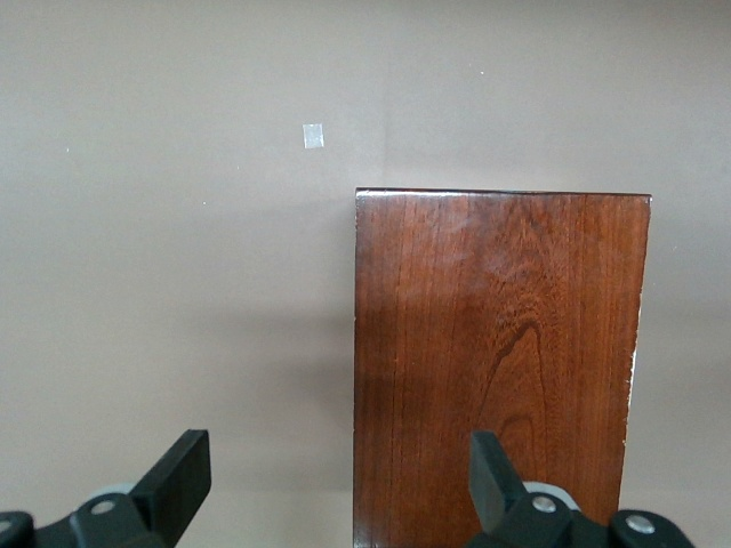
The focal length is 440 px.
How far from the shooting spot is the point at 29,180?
56.5 centimetres

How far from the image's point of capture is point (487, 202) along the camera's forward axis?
1.234 ft

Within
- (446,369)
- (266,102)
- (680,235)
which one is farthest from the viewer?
(680,235)

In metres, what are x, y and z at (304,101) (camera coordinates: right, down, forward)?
(-0.082, -0.226, 0.559)

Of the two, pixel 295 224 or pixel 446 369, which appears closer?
pixel 446 369

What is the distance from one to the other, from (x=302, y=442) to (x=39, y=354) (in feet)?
1.238

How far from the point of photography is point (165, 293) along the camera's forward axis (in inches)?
23.20

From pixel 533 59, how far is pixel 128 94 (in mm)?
515

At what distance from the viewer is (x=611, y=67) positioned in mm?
564

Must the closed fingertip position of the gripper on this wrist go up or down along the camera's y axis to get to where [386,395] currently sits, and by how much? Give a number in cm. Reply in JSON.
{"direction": "down", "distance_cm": 4.3}

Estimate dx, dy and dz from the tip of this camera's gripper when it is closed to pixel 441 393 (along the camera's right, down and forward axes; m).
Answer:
(0.076, 0.041, 0.235)

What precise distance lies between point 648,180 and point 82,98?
2.426ft

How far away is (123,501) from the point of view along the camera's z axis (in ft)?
0.364

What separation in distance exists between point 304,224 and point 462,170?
217 mm

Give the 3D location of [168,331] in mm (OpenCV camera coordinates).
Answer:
(-271, 71, 596)

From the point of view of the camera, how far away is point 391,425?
0.402 meters

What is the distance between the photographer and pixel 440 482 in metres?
0.412

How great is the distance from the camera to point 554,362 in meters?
0.398

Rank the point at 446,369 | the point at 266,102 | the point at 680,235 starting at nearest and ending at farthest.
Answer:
1. the point at 446,369
2. the point at 266,102
3. the point at 680,235

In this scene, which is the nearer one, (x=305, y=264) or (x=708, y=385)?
(x=305, y=264)

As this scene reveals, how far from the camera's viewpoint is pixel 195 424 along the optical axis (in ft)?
2.017

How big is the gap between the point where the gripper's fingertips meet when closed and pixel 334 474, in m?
0.516

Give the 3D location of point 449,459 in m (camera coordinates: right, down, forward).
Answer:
(0.074, 0.167, 0.409)

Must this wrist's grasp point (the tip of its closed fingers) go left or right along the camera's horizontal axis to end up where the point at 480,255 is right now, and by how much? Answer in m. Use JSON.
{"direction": "right", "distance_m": 0.106}

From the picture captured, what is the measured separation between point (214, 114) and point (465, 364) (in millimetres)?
433

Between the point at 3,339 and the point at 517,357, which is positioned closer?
the point at 517,357

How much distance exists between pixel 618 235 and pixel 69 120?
2.107 ft
